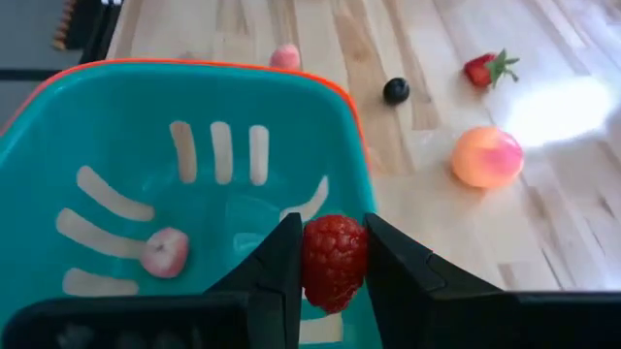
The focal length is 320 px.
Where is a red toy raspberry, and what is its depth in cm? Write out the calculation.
Pixel: (335, 236)
Edges: (332, 312), (335, 215)
Size in pixels = √((335 − 332)² + (312 − 215)²) = 97 px
Physical size ≈ 2.8 cm
Distance = focal length × physical size / size in pixels = 320 × 2.8 / 97 = 9.2 cm
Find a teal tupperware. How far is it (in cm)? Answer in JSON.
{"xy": [98, 189], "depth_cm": 18.9}
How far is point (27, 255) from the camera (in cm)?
14.3
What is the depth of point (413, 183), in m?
0.27
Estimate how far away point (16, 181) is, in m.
0.14
